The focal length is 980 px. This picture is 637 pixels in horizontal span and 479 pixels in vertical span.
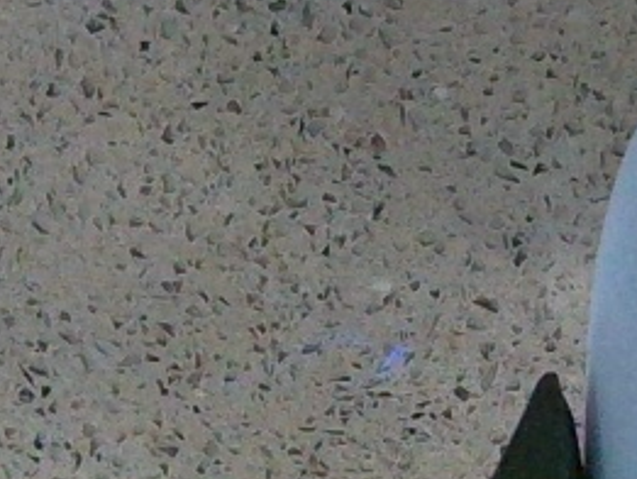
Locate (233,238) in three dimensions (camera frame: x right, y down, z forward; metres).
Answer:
(-0.014, 0.000, 0.176)

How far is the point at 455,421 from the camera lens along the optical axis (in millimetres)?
174

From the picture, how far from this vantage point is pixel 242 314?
0.177 meters

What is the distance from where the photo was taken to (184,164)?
0.175 metres

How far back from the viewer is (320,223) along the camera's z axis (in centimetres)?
17.3

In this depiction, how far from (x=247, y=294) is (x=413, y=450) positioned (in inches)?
1.60

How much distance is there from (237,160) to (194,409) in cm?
4.6

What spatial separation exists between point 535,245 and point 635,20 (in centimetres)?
4.2

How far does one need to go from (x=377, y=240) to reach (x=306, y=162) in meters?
0.018

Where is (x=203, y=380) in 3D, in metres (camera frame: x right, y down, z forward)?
(-0.020, 0.025, 0.180)

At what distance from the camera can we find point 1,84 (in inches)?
7.03

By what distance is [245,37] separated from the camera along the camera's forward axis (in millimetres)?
171

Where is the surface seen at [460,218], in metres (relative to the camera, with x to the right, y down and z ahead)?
(0.025, -0.004, 0.169)

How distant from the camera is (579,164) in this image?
164mm

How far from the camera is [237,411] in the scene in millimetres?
180

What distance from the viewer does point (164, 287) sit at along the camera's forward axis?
17.9 centimetres

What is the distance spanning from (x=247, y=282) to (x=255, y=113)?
0.030 metres

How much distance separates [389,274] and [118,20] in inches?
2.51
